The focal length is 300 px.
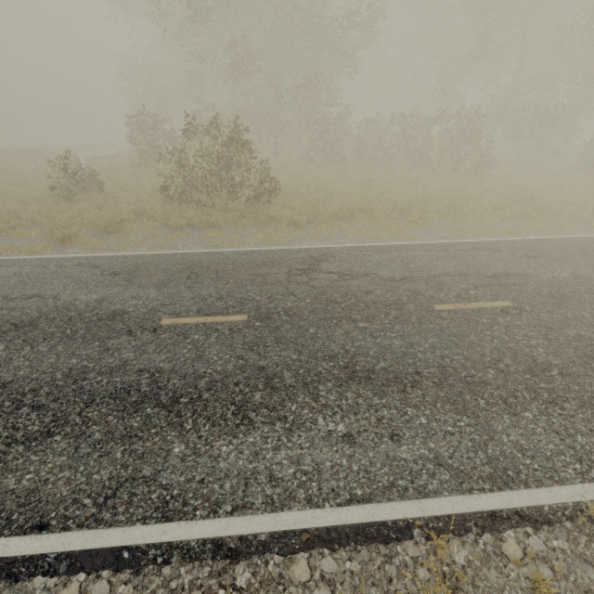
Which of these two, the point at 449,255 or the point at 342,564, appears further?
the point at 449,255

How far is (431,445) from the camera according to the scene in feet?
13.4

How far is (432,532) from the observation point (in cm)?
326

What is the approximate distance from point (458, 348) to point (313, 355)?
2.71 m

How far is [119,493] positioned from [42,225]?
12203 millimetres

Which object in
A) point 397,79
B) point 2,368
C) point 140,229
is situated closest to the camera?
point 2,368

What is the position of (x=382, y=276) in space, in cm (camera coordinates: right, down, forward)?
(222, -54, 768)

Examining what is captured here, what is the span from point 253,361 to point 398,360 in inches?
101

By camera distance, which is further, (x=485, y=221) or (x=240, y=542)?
(x=485, y=221)

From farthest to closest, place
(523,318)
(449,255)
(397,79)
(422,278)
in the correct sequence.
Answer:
(397,79) → (449,255) → (422,278) → (523,318)

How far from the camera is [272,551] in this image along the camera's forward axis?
325cm

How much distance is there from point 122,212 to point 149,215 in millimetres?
1063

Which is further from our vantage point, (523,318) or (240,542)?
(523,318)

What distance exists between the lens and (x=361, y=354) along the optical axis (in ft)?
17.7

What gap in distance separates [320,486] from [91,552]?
2.58 meters

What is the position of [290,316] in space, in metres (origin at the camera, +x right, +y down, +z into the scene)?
(-0.13, 0.40, 6.29)

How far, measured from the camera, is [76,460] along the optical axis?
12.8 ft

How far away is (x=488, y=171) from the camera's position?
18281mm

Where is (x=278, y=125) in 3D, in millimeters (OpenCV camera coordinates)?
(-1259, -11910, 20656)

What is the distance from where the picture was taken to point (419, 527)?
133 inches

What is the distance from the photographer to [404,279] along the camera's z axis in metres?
7.51

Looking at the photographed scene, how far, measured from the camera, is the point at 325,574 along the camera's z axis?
3.12m

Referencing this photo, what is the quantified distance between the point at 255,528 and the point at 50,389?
396 cm
